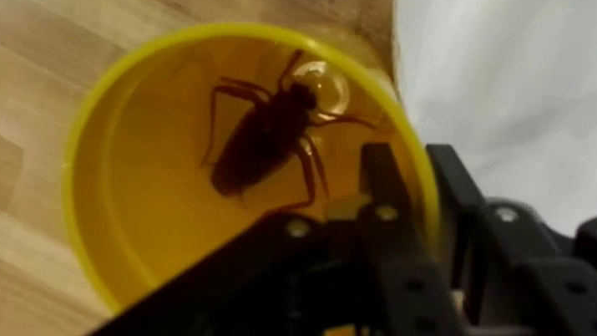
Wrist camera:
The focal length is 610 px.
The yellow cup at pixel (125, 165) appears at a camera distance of 170 millimetres.
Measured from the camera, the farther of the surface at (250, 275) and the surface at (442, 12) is the surface at (442, 12).
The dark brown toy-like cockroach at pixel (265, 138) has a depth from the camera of 225 millimetres.
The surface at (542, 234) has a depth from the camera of 124 millimetres.
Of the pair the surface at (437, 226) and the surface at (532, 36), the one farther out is the surface at (532, 36).
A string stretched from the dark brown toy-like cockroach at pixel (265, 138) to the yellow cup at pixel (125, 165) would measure 66 millimetres.
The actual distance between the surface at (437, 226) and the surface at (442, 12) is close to 120 millimetres.
